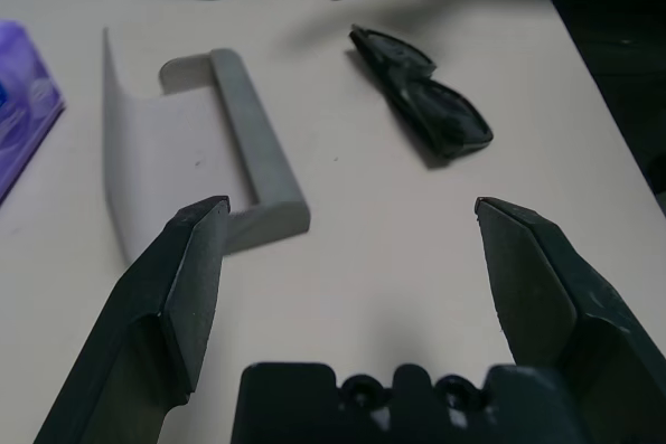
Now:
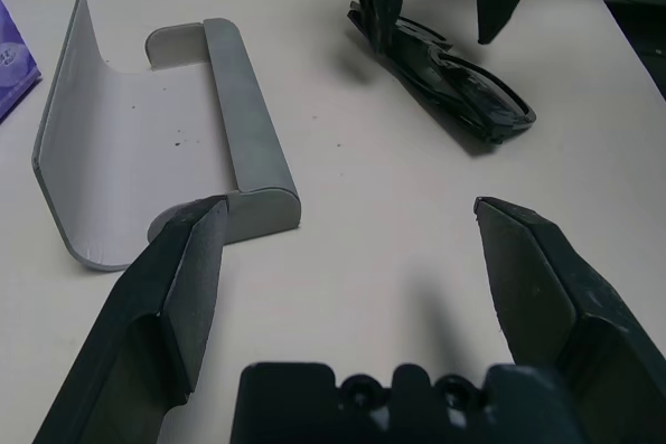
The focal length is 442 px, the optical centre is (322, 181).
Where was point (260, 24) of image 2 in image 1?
[256, 47]
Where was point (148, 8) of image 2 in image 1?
[151, 34]
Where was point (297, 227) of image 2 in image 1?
[306, 232]
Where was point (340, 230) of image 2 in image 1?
[342, 232]
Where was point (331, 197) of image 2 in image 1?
[333, 204]
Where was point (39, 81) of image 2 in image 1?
[64, 109]
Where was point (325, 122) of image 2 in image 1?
[322, 138]
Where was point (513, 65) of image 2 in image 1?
[481, 80]
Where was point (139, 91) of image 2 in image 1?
[156, 115]
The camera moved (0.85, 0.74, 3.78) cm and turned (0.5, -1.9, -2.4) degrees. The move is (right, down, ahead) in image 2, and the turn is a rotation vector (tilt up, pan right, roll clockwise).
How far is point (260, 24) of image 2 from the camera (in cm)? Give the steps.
In image 1: (256, 47)
Lens distortion: small
Corrected for the turn = (256, 47) rotated by (-0.5, 1.9, 2.4) degrees = (277, 49)
Parallax in y = 49 - 24 = 25 px
Pixels from centre = 49 - 181 = -132 px
Depth = (focal length × move down - pixels from centre × move ahead) / parallax = (442 × 0.74 - (-132) × 3.78) / 25 = (327.08 - (-498.96)) / 25 = 826.04 / 25 = 33.0 cm
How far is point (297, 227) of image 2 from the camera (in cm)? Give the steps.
In image 1: (306, 232)
Lens distortion: small
Corrected for the turn = (306, 232) rotated by (-0.5, 1.9, 2.4) degrees = (318, 235)
Parallax in x = 318 - 297 = 21 px
Pixels from centre = 318 - 322 = -4 px
Depth = (focal length × move right - pixels from centre × move ahead) / parallax = (442 × 0.85 - (-4) × 3.78) / 21 = (375.7 - (-15.12)) / 21 = 390.82 / 21 = 18.6 cm
